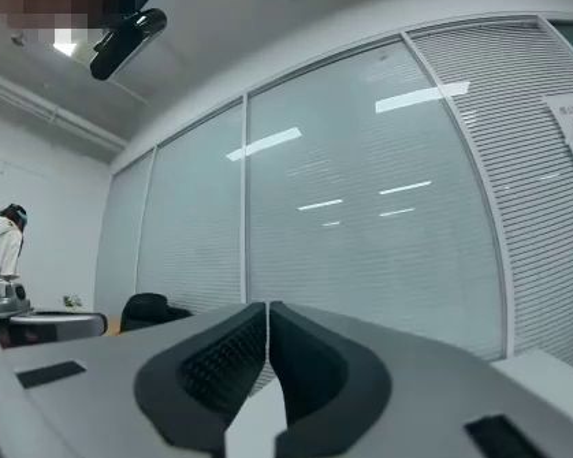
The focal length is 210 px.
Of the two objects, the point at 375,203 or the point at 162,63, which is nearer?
the point at 375,203

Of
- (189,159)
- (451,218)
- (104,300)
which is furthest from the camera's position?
(104,300)

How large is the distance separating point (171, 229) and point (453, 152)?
5.521 feet

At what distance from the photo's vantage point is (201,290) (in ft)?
3.736

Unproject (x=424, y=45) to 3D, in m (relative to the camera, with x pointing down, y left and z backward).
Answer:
(-0.998, -0.825, -0.802)

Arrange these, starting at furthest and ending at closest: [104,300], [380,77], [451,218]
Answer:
[104,300], [380,77], [451,218]

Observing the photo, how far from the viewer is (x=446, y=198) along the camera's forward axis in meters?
0.723

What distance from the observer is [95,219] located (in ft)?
6.335

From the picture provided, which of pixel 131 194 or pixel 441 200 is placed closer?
pixel 441 200

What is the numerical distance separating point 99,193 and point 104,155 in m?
0.598

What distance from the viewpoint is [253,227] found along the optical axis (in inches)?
42.18

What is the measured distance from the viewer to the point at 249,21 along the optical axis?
1535mm

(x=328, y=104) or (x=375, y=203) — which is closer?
(x=375, y=203)

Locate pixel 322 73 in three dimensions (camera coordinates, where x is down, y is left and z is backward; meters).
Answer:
(-0.945, -0.240, -1.059)

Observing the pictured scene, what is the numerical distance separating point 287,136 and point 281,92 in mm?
377

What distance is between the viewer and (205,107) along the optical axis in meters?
1.471

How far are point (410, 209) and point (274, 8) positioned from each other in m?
2.297

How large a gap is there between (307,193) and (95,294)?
2.592m

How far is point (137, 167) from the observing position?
181.2 cm

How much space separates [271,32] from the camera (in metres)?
1.351

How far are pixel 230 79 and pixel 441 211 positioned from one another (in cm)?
173.1

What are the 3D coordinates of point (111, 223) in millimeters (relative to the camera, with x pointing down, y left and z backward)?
(-9, 1925, -1838)

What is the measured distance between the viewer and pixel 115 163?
84.61 inches
